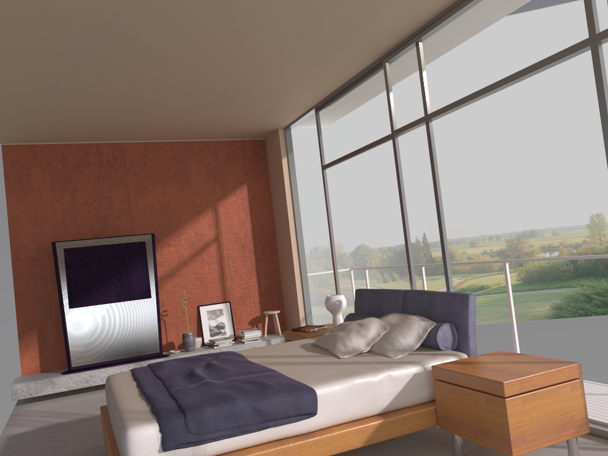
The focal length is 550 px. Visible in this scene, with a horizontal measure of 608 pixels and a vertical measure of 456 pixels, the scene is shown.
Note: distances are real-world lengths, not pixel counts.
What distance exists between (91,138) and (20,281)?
6.54 ft

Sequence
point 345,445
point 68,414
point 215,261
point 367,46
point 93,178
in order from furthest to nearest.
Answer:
1. point 215,261
2. point 93,178
3. point 68,414
4. point 367,46
5. point 345,445

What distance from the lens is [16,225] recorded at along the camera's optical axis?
6851 mm

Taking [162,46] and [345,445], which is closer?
[345,445]

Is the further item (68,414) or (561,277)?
(561,277)

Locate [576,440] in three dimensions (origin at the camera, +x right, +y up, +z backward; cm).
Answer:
(151, -118, -302)

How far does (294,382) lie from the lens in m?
3.32

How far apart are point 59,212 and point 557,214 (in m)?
20.2

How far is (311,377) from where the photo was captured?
11.3 feet

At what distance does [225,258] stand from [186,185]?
1.16 meters

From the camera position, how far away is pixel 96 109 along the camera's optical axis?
591 centimetres

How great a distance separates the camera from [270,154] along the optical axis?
26.6 ft

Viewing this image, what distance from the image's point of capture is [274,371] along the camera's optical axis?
3688 millimetres

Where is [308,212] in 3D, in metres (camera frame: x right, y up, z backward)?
(0.19, 0.73, -25.22)

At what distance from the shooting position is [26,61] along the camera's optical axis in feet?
14.7

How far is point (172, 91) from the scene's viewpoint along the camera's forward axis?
5604mm

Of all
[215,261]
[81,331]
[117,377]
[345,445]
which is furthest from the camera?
[215,261]

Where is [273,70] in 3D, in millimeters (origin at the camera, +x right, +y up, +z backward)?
(-297, 1530, -5336)

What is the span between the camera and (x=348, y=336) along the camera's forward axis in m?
4.16

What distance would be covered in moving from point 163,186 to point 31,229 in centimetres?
174

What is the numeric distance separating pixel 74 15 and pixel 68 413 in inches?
156

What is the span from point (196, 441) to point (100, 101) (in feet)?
13.1

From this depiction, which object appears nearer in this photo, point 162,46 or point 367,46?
point 162,46
